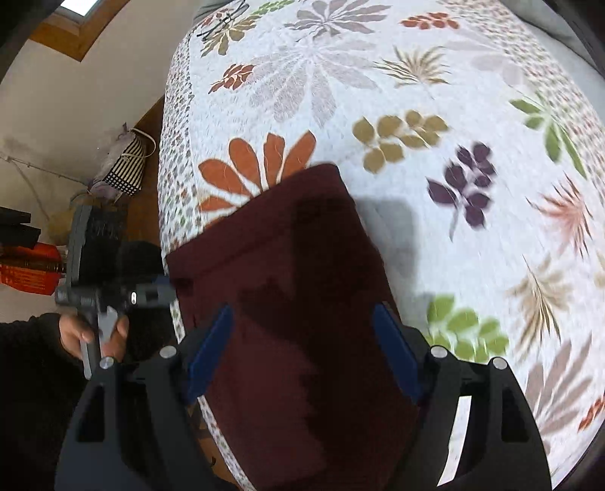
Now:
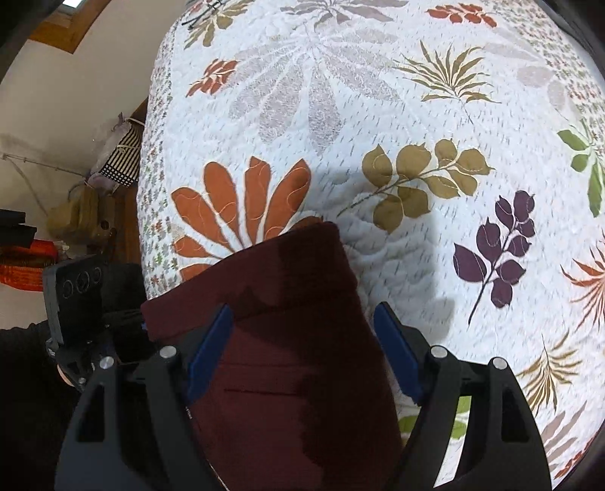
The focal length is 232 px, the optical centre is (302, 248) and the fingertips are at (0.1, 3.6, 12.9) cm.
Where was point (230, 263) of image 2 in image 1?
[251, 205]
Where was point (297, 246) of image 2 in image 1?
[308, 180]
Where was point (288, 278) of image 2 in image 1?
[300, 207]
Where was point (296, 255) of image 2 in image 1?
[308, 185]
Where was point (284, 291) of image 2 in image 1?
[297, 219]
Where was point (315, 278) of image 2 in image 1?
[323, 200]
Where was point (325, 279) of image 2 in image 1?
[330, 200]
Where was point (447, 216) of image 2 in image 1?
[418, 161]
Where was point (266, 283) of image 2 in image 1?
[281, 216]
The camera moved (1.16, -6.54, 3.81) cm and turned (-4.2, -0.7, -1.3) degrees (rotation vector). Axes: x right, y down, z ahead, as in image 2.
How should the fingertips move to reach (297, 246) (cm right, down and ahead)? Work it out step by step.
Same point in image 1: (308, 180)
Lens distortion: small
With the camera's turn undone = (308, 180) rotated by (4.2, 0.7, 1.3) degrees = (313, 161)
Disparity in y = 161 - 246 = -85 px
Pixels from centre = 161 - 248 = -87 px
Depth = (focal length * move down - pixels from centre * move ahead) / disparity = (232 * (-6.54) - (-87) * 3.81) / (-85) = (-1517.28 - (-331.47)) / (-85) = -1185.81 / (-85) = 14.0 cm
Right of the camera = (x - centre x) * depth / focal length = (297 - 302) * 14.0 / 232 = -0.3 cm
Down from the camera = (y - centre y) * depth / focal length = (246 - 248) * 14.0 / 232 = -0.1 cm
Offset = (right, down, depth) - fingertips = (-0.3, -0.1, 14.0) - (0.1, 3.6, 12.9) = (-0.4, -3.7, 1.1) cm
Would the fingertips close on that exact spot? no
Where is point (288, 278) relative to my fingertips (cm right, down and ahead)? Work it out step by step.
Same point in image 1: (300, 207)
Lens distortion: small
With the camera's turn undone = (300, 207) rotated by (4.2, 0.7, 1.3) degrees = (304, 189)
Disparity in y = 189 - 278 = -89 px
Pixels from centre = 189 - 248 = -59 px
Depth = (focal length * move down - pixels from centre * move ahead) / disparity = (232 * (-6.54) - (-59) * 3.81) / (-89) = (-1517.28 - (-224.79)) / (-89) = -1292.49 / (-89) = 14.5 cm
Right of the camera = (x - centre x) * depth / focal length = (288 - 302) * 14.5 / 232 = -0.9 cm
Down from the camera = (y - centre y) * depth / focal length = (278 - 248) * 14.5 / 232 = 1.9 cm
Offset = (right, down, depth) - fingertips = (-0.9, 1.9, 14.5) - (0.1, 3.6, 12.9) = (-1.0, -1.7, 1.6) cm
Would the fingertips close on that exact spot? no
